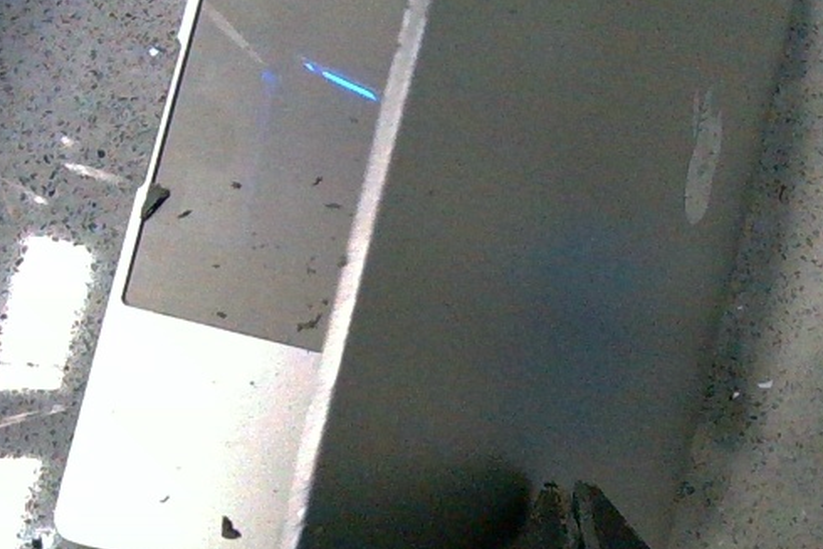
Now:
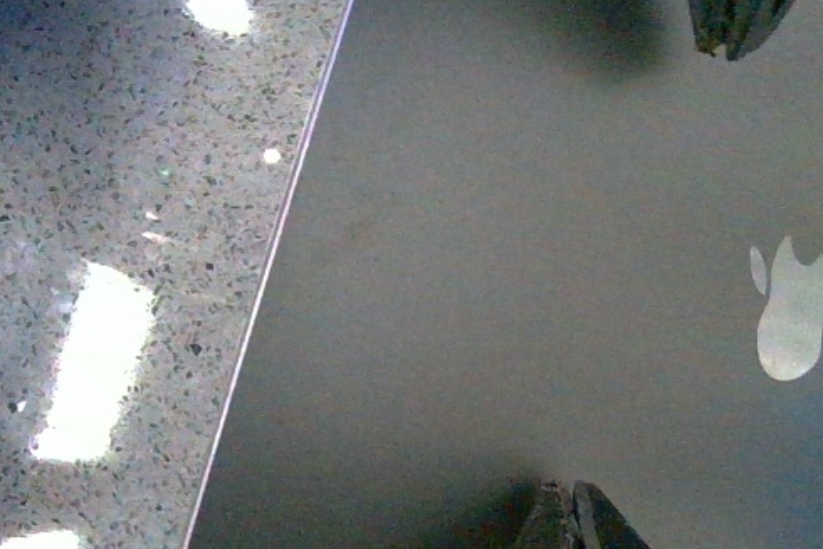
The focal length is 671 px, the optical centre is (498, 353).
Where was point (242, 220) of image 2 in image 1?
[129, 111]
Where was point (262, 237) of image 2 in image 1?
[149, 126]
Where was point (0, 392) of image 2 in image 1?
out of view
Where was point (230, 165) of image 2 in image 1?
[115, 59]
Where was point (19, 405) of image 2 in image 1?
out of view
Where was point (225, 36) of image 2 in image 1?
out of view
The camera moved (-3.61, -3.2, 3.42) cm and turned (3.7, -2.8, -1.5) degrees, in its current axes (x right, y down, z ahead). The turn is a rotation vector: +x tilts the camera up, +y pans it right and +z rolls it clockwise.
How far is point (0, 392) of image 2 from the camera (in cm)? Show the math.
Match in image 1: out of view, so can't triangulate
Depth ≈ 20.9 cm
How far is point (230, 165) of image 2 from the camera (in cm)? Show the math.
Match in image 1: (115, 59)
Lens distortion: small
With the camera's turn undone = (115, 59) rotated by (-3.7, 2.8, 1.5) degrees = (173, 107)
Parallax in y = 107 - 165 = -58 px
Pixels from centre = 107 - 353 = -246 px
Depth = (focal length × move down - pixels from centre × move ahead) / parallax = (671 × (-3.2) - (-246) × 3.42) / (-58) = (-2147.2 - (-841.32)) / (-58) = -1305.88 / (-58) = 22.5 cm
